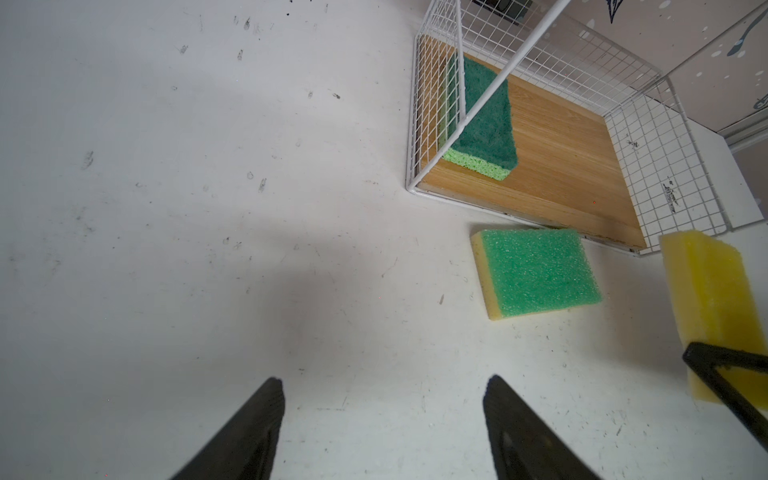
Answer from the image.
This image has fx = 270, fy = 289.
If a tracker's offset is estimated x minus true x (rightward positive), and it put the estimate on the green sponge at [534, 272] when the truth was the yellow sponge at [697, 254], is the offset negative or positive? negative
After rotating the frame by 180°, which direction from the green sponge at [534, 272], left or right, would you look to find the yellow sponge at [697, 254]? left
